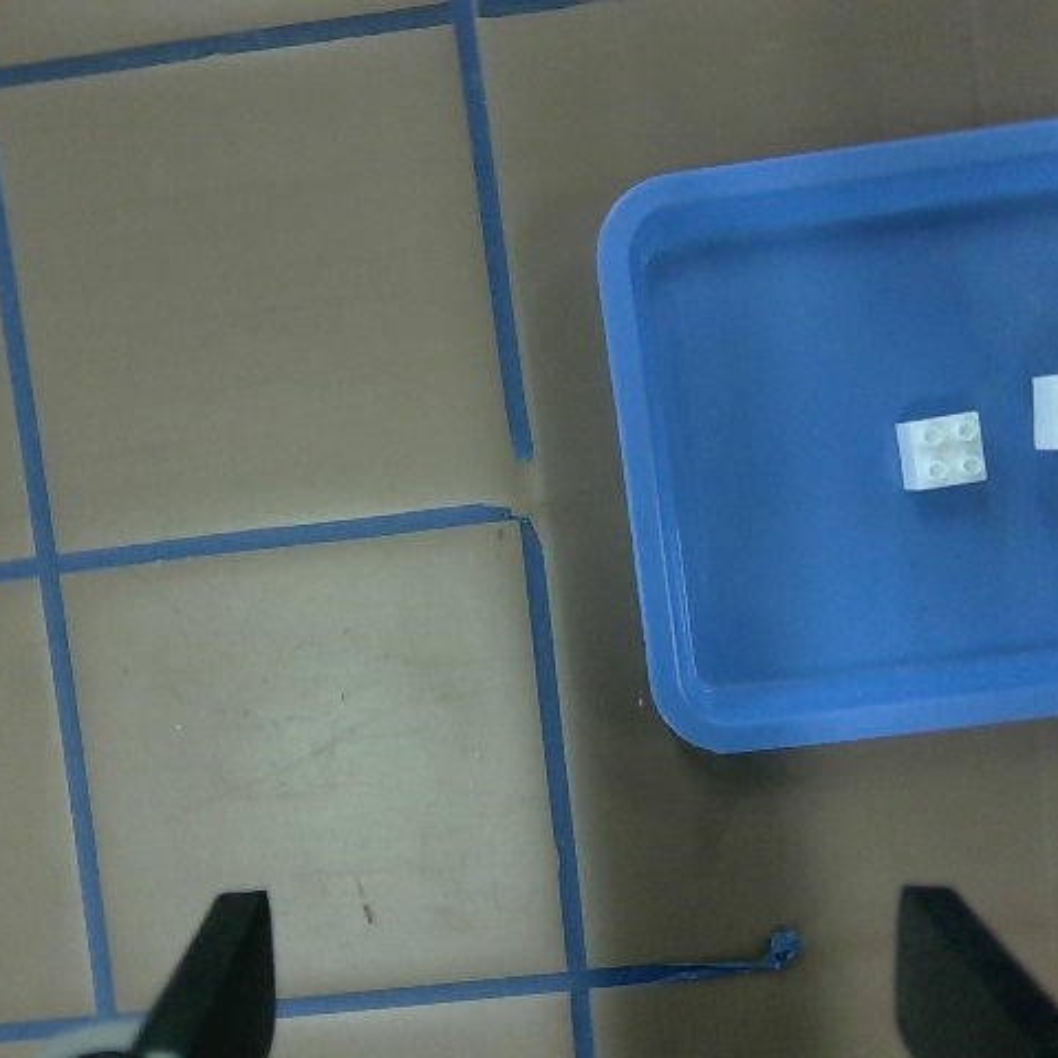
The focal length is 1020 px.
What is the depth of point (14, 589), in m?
0.510
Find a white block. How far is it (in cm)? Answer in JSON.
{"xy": [942, 452], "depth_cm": 47.6}
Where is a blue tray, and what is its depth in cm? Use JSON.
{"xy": [805, 303], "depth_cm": 49.3}
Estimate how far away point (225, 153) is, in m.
0.498
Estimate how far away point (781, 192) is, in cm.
46.2
